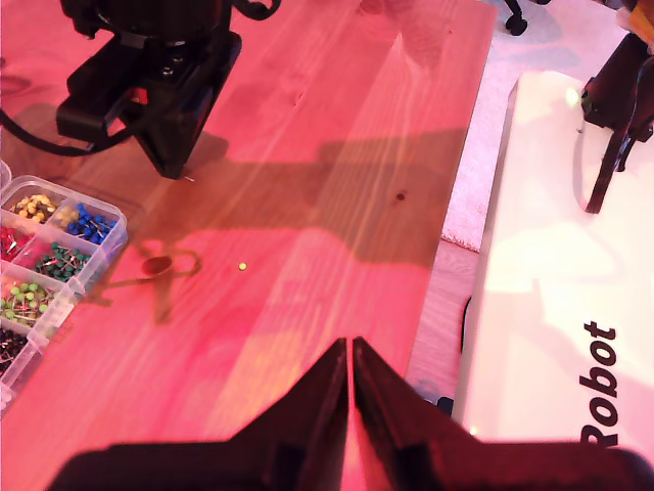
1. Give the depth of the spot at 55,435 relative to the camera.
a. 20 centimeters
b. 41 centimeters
a. 20 centimeters
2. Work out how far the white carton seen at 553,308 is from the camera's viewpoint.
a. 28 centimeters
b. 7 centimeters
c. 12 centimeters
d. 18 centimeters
a. 28 centimeters
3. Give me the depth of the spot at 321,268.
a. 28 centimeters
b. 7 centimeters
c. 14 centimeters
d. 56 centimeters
a. 28 centimeters
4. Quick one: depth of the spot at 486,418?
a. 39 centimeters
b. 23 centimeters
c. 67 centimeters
b. 23 centimeters
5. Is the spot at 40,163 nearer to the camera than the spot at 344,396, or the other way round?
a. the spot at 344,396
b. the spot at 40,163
a. the spot at 344,396
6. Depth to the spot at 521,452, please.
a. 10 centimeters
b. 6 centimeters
b. 6 centimeters
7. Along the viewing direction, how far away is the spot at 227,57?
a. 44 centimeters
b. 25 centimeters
b. 25 centimeters
